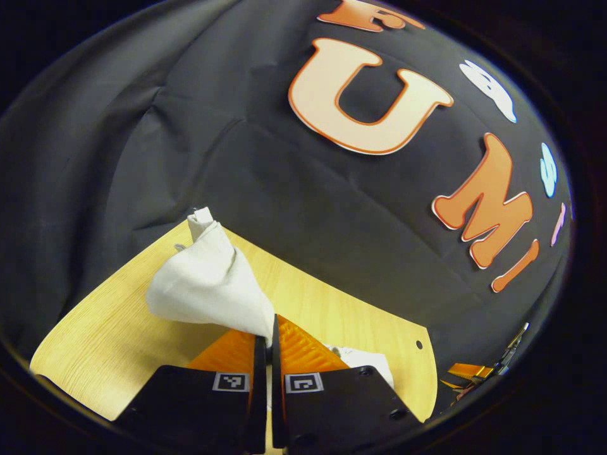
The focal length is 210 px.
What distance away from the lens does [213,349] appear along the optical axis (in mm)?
82

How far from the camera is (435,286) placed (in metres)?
0.458

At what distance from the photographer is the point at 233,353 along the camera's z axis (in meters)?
0.082

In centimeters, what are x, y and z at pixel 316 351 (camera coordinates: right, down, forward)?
(1.1, 7.6, 9.1)

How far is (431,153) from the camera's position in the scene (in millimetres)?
301

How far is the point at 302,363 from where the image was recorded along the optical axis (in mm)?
79

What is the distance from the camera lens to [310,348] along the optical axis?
0.095 metres

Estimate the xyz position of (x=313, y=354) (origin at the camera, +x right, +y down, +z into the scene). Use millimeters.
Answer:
(9, 76, 88)

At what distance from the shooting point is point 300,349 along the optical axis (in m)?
0.095

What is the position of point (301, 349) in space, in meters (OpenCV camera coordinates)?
(0.002, 0.077, 0.095)

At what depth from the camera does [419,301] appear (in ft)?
1.621

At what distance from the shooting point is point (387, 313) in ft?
1.769
